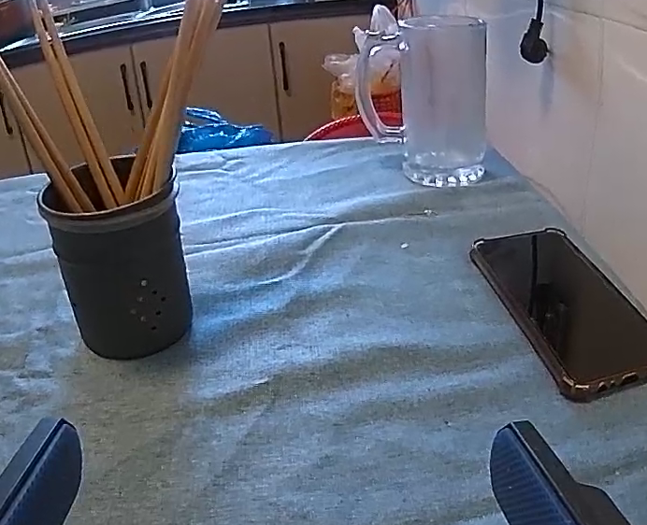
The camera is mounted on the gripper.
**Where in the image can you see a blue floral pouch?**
can't see any blue floral pouch

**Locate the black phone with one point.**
(572, 314)

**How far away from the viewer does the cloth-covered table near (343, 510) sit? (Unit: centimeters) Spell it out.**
twenty-four centimetres

